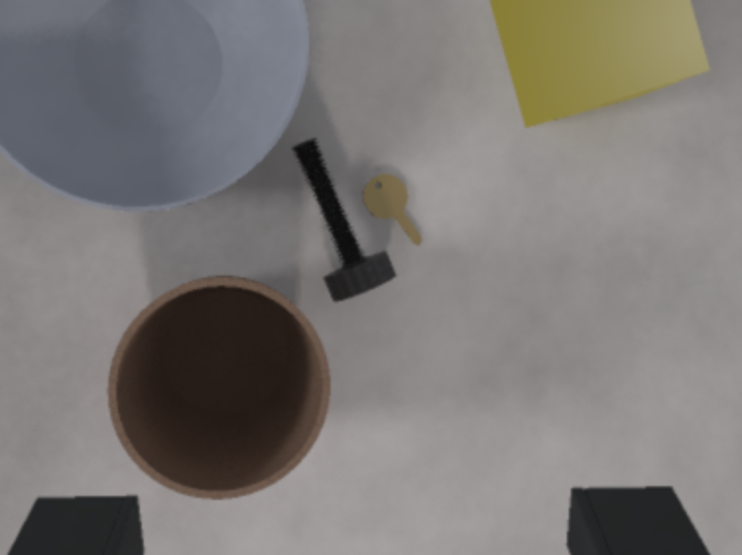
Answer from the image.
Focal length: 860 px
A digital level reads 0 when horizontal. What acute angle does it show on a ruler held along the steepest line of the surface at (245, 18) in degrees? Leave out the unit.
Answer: 35
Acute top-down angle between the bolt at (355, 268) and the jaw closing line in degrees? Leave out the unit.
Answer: 68
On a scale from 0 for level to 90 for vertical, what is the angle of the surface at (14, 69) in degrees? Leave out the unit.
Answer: 44
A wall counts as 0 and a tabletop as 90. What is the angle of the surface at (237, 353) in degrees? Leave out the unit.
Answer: 90
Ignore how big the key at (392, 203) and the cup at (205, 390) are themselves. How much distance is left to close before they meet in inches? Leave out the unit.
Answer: 3.0
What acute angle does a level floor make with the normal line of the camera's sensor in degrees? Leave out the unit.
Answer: 81
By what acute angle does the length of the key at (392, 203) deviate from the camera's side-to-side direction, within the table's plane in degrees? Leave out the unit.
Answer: 35
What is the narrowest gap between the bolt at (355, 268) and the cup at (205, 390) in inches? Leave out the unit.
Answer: 1.0
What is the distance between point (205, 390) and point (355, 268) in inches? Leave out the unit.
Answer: 4.3
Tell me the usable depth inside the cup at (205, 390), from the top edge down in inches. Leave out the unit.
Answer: 4.8
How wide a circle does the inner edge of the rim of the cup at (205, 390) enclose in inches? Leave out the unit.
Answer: 3.4
